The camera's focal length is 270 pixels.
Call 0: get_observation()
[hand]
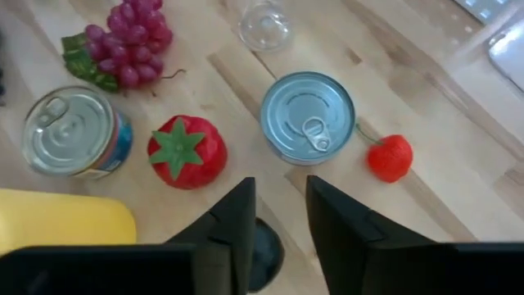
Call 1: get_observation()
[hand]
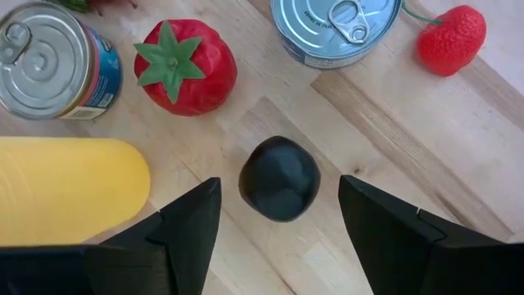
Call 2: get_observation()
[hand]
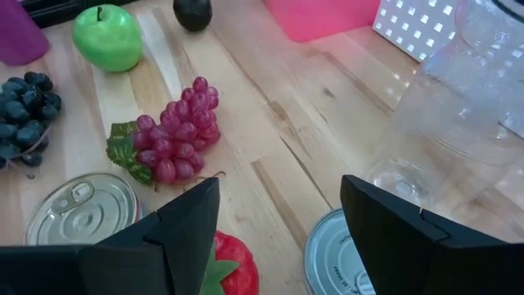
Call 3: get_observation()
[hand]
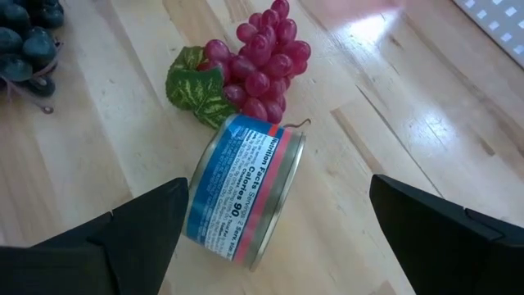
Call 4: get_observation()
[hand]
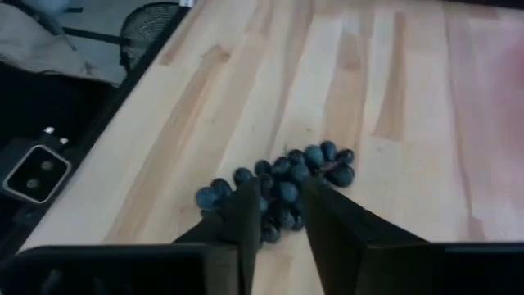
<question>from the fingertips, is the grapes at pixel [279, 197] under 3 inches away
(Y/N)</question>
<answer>N</answer>
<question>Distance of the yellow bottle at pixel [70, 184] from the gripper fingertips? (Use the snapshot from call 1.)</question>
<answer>4.7 inches</answer>
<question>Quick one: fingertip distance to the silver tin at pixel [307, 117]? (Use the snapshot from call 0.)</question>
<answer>5.6 inches</answer>
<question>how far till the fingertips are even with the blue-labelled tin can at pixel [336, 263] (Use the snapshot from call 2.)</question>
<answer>2.0 inches</answer>
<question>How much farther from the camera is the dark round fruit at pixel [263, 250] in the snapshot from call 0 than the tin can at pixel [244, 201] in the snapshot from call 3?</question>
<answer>3.0 inches</answer>
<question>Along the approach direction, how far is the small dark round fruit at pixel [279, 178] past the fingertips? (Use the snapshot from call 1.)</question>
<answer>1.9 inches</answer>
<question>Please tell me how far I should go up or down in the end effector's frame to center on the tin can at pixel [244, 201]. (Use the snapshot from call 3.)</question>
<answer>down by 0.4 inches</answer>
